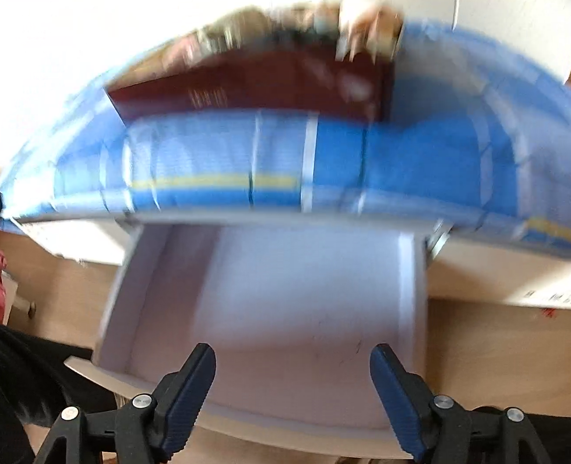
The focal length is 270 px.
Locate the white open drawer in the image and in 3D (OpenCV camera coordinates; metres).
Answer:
(298, 310), at (0.018, 0.110, 0.367)

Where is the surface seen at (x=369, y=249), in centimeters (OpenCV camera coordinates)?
(13.1, 2.6, 40.9)

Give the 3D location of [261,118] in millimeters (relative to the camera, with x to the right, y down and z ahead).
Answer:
(-19, -87, 192)

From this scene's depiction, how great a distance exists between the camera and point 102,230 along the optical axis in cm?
41.6

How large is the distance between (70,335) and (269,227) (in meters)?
0.685

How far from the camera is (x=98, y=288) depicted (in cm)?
63.9

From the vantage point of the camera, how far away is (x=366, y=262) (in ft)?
1.305

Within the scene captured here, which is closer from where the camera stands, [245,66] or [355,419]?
[245,66]

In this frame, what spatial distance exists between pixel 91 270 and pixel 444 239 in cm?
89.7

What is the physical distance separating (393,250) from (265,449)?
0.433 m

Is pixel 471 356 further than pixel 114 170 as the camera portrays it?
Yes

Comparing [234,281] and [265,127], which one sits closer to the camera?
[265,127]

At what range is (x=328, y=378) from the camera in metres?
0.311

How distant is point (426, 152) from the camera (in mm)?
164

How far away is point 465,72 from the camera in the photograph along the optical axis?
0.228 meters

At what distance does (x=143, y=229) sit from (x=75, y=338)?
0.499 m

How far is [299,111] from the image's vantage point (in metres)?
0.180

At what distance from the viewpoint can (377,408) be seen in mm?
279
